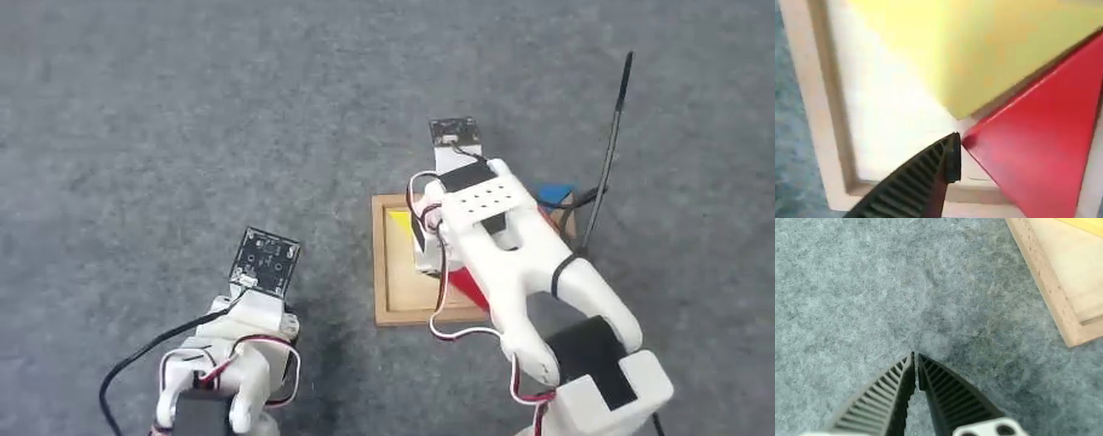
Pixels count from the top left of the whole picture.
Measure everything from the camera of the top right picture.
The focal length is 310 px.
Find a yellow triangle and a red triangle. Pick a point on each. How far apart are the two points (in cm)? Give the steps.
Yellow triangle: at (967, 42), depth ≈ 10.8 cm
Red triangle: at (1049, 117), depth ≈ 11.5 cm
Offset in the image plane ≈ 4.0 cm
Depth offset = 11.5 - 10.8 = 0.7 cm
Straight-line distance = √(offset in the image plane² + depth offset²) = √(4.0² + 0.7²) = 4.1 cm
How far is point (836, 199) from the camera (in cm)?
14.6
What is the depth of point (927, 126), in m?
0.134
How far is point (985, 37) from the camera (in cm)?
10.7
